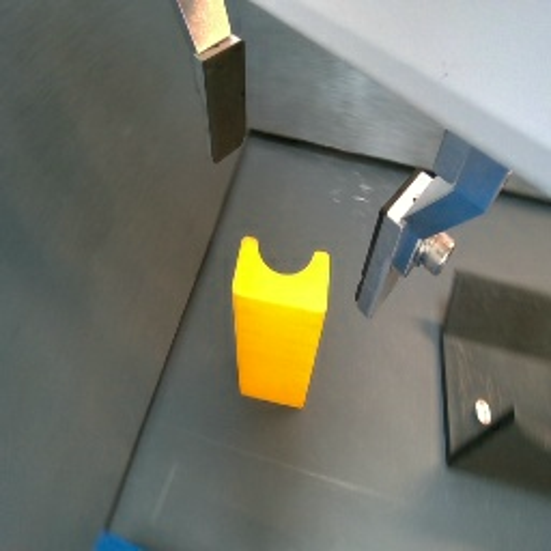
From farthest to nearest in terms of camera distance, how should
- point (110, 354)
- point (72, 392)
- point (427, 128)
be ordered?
point (427, 128), point (110, 354), point (72, 392)

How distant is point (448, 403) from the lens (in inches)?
9.60

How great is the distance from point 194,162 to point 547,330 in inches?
11.99

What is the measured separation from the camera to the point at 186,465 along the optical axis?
22.5 centimetres

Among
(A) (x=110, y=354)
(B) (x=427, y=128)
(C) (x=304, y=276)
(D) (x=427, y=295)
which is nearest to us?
(C) (x=304, y=276)

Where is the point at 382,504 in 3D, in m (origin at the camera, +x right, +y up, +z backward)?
(0.074, -0.112, -0.219)

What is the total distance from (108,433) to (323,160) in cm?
28.3

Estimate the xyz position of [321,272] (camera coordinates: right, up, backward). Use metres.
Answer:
(0.027, 0.002, -0.175)

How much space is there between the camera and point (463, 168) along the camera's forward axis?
85mm

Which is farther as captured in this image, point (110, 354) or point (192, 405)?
point (192, 405)

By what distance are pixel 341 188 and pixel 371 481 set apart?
213 millimetres

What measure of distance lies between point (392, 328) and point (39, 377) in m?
0.248

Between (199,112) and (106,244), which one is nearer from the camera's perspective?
(106,244)

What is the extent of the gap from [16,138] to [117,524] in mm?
186

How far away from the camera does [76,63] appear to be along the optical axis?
234 millimetres

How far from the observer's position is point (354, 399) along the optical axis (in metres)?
0.250

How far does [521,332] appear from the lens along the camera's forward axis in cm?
25.9

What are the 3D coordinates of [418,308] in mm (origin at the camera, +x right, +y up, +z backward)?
(128, -20, -287)

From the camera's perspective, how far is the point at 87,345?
209 mm

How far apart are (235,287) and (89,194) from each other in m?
0.127

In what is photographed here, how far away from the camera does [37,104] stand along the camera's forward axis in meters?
0.210

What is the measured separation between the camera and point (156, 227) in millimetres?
262

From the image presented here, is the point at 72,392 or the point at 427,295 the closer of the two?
the point at 72,392
